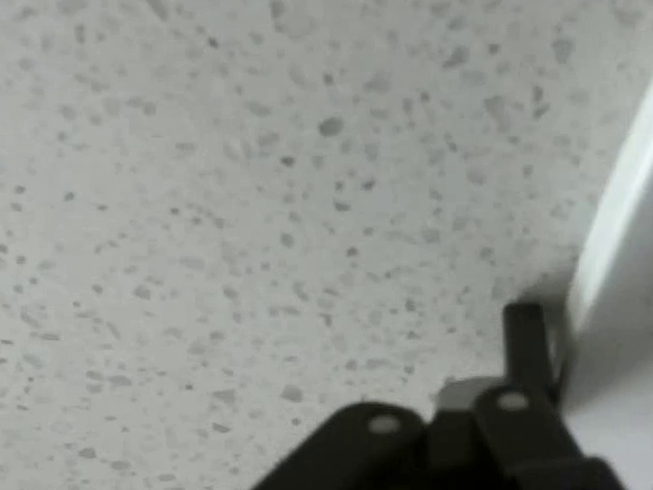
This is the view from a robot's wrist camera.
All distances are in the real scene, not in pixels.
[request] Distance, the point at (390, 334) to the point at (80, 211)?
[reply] 0.062 m.
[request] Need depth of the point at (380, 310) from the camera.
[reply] 0.169 m.
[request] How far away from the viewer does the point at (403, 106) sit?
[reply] 0.144 m.
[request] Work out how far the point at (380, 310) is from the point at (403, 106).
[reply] 0.044 m.
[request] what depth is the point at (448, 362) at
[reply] 0.174 m.
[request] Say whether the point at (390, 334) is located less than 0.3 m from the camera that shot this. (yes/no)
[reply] Yes.
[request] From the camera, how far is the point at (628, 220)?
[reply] 0.131 m.
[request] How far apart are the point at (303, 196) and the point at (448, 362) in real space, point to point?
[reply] 0.047 m.
